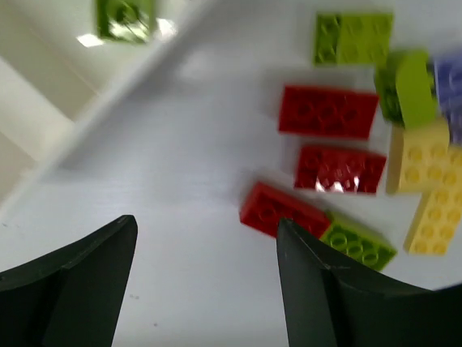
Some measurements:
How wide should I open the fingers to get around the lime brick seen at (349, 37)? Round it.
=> about 3 cm
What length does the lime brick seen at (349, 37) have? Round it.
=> about 5 cm
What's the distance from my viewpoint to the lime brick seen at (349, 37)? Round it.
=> about 19 cm
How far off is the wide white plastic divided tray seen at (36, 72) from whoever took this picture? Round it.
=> about 17 cm
